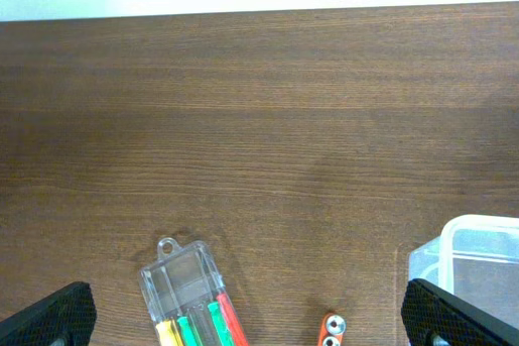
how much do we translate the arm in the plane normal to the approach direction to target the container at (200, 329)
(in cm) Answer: left 4.6, down 17.9
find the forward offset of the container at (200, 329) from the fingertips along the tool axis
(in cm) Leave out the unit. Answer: 13.8
